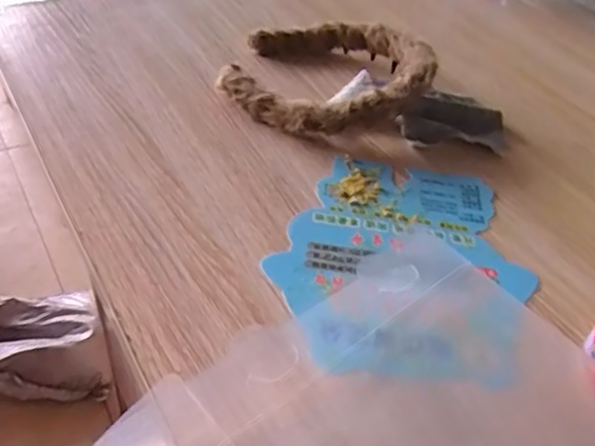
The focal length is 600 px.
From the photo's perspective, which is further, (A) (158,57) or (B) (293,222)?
(A) (158,57)

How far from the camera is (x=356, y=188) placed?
40.4 cm

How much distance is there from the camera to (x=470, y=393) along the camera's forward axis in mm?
303

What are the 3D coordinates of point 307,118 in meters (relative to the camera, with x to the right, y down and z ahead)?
(0.007, -0.074, 0.424)

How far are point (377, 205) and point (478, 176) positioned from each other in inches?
3.45

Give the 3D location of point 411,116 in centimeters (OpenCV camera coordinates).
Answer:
(8.7, -8.2, 45.8)

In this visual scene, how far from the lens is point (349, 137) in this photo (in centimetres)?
44.0

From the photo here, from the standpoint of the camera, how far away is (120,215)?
36.2 centimetres

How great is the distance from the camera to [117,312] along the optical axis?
0.314m

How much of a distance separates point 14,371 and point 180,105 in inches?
30.03

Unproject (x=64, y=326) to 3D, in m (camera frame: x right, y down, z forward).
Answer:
(-0.414, 0.185, 1.063)

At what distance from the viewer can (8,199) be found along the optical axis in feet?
4.619

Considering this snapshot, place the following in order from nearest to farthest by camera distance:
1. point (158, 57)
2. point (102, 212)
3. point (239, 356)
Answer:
1. point (239, 356)
2. point (102, 212)
3. point (158, 57)

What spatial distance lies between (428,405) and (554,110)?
1.088 ft

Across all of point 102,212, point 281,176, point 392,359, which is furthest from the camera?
point 281,176

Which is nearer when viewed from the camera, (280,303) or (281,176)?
(280,303)

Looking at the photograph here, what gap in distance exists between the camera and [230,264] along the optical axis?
13.65 inches

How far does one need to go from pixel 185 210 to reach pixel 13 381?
2.679 ft

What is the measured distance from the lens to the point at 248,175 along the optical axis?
407 mm

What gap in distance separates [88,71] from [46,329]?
717 mm

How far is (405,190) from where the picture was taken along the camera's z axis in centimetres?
41.1

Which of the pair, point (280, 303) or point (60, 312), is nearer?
point (280, 303)

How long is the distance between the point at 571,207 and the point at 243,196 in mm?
229
